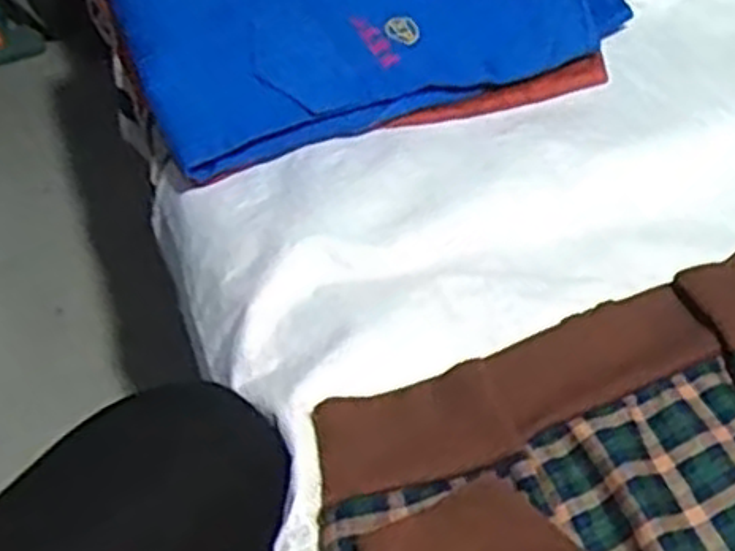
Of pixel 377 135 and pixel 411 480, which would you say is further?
pixel 377 135

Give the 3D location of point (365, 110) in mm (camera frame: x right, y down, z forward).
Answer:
(-1, -110, 629)

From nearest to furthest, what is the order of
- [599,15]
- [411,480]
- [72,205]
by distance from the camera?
[411,480] → [599,15] → [72,205]

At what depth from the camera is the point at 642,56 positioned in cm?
64.5

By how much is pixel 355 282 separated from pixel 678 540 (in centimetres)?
22.9

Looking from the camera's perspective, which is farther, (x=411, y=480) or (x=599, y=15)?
(x=599, y=15)

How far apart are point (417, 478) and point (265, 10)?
0.373m

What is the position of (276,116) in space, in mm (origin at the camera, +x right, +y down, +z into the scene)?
(-57, -103, 620)

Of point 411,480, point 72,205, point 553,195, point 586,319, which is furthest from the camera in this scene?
point 72,205

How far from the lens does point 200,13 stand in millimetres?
698

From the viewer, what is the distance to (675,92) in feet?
2.022

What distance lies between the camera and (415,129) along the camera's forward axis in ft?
2.068

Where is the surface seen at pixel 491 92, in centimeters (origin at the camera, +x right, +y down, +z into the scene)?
(8.5, -12.5, 63.8)

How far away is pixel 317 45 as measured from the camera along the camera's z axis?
2.106 feet

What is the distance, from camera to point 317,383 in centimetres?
51.3

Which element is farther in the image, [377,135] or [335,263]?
[377,135]

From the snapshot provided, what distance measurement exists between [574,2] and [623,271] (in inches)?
9.23

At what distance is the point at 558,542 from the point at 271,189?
11.39 inches

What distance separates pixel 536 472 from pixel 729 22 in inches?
15.23

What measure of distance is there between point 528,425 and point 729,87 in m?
0.291

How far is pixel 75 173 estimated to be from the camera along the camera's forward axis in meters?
1.235

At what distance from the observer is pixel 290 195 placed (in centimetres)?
60.6

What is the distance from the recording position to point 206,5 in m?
0.705
